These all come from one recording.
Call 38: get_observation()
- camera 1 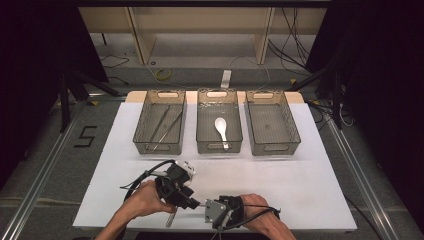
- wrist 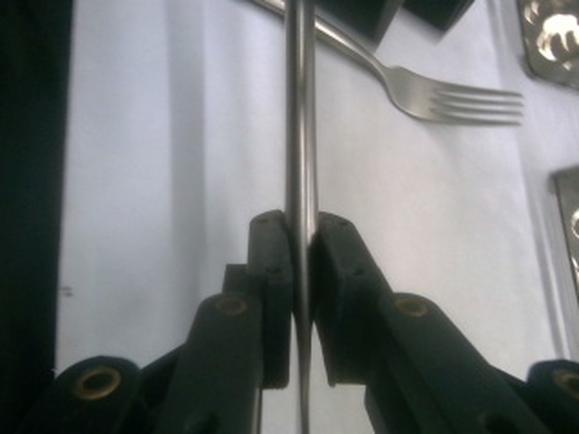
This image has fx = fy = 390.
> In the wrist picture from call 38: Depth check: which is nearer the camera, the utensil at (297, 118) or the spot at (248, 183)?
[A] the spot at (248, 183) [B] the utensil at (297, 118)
[B]
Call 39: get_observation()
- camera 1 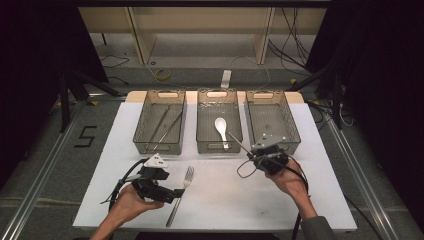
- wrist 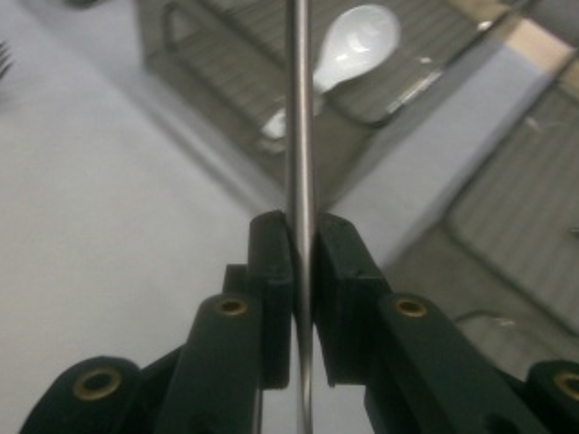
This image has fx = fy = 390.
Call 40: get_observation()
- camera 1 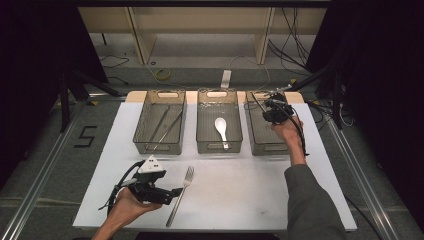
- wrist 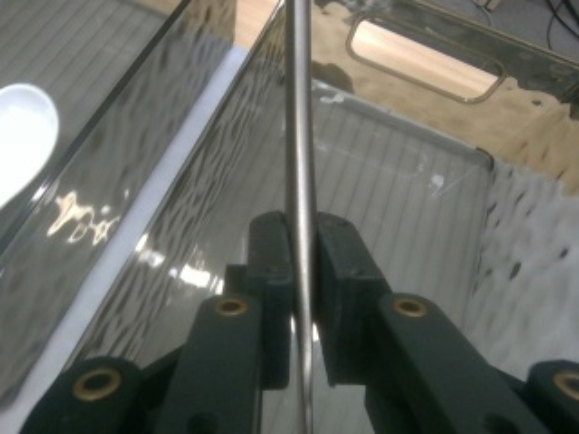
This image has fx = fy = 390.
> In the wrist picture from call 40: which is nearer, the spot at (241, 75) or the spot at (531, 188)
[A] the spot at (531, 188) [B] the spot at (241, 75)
[B]
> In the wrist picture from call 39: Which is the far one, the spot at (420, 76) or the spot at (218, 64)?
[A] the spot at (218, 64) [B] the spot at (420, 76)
[B]
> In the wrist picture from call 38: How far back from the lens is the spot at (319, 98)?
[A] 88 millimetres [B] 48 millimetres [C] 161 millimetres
[C]
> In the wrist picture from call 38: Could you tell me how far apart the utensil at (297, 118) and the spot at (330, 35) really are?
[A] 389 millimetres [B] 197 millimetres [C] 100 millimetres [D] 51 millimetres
[C]
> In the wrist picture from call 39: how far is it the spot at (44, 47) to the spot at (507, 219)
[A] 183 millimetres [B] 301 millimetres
[B]
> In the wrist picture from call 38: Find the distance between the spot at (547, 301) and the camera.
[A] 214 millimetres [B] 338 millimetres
[A]
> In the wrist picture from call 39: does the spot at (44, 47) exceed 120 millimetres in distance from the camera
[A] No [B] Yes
[B]
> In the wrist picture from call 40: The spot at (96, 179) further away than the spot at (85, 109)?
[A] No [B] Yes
[A]
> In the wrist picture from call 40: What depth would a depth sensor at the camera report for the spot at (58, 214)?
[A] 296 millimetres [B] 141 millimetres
[B]
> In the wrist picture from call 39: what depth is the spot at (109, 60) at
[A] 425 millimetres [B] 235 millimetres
[B]
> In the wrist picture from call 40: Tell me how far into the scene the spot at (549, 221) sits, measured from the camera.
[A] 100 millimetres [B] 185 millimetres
[B]
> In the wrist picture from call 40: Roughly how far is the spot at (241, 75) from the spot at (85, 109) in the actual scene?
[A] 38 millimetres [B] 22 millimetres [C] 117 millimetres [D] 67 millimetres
[C]
